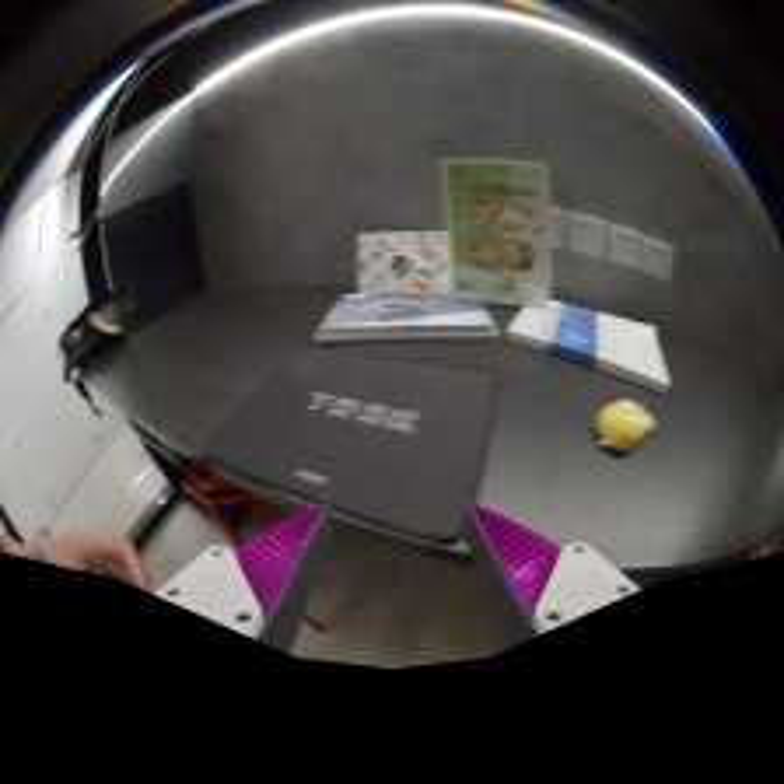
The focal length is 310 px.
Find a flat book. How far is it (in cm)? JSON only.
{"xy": [407, 320], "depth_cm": 48.8}
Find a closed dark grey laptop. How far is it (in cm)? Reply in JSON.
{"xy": [351, 428], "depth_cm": 31.2}
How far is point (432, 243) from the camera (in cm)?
57.0
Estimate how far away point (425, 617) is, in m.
0.765
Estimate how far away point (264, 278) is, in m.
0.811
